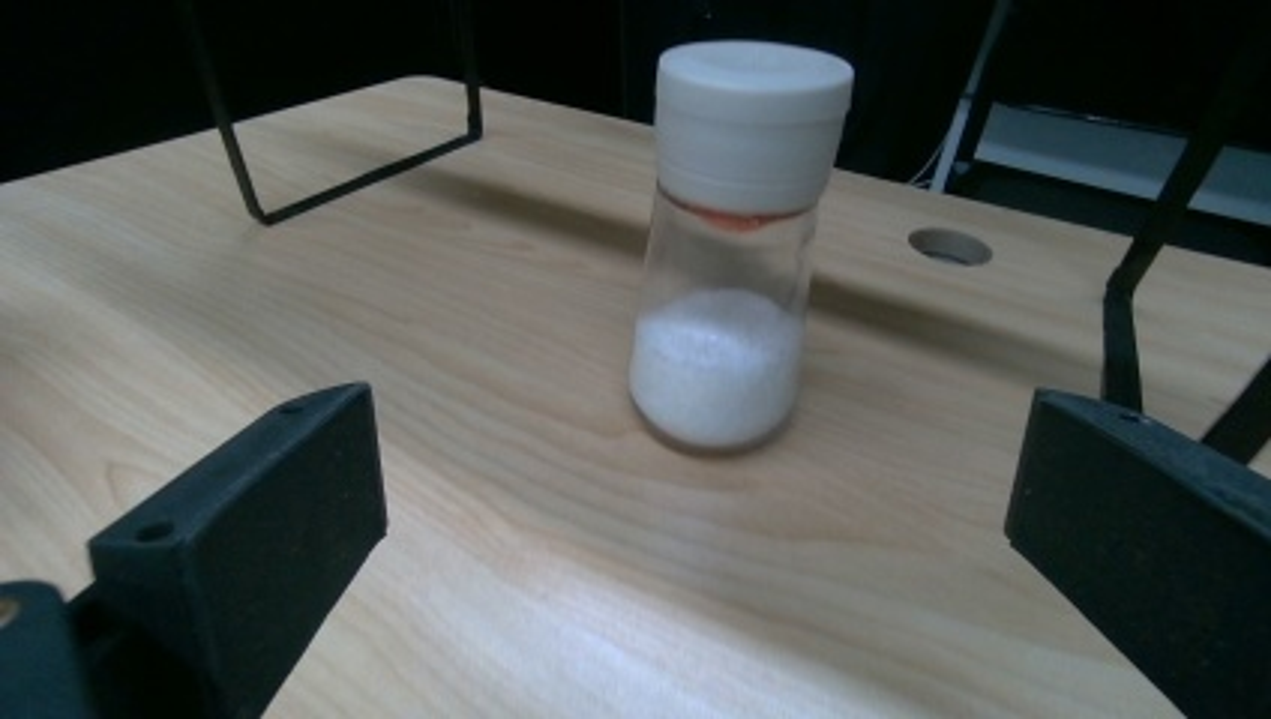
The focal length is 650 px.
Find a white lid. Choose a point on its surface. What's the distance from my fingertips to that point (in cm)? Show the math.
Where the fingertips would meet: pixel (686, 397), depth ≈ 11.2 cm
White lid: pixel (753, 97), depth ≈ 15.6 cm
Ahead = object depth - fingertip depth = 15.6 - 11.2 = 4.4 cm
Right of the fingertips ≈ 2.0 cm
Down from the fingertips ≈ -6.9 cm
Straight-line distance = sqrt(ahead^2 + right^2 + down^2) = sqrt(4.4^2 + 2.0^2 + (-6.9)^2) = 8.4 cm
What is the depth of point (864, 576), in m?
0.18
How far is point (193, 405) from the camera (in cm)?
22.2
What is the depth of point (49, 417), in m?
0.21
